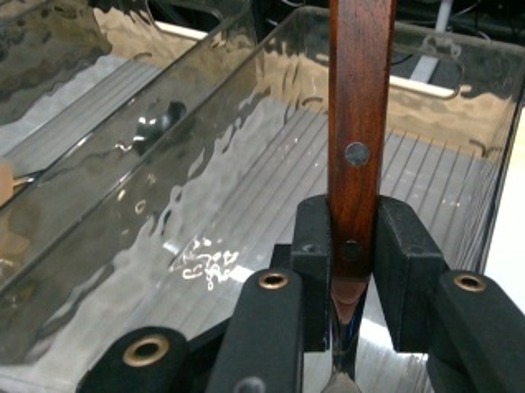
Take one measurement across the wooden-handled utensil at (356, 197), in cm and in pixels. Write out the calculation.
Physical span ~ 1.2 cm
Opposite edges: (328, 197), (378, 198)
Span in pixels = sqrt((378 - 328)**2 + (198 - 197)**2) = 50 px
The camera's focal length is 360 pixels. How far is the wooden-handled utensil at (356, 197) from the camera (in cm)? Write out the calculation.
Depth = focal length * physical span / span in pixels = 360 * 1.2 / 50 = 8.6 cm
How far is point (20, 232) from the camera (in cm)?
16.2
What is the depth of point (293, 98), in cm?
28.1
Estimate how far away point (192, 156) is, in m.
0.196
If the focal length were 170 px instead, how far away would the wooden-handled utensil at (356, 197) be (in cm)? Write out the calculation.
Depth = focal length * physical span / span in pixels = 170 * 1.2 / 50 = 4.1 cm
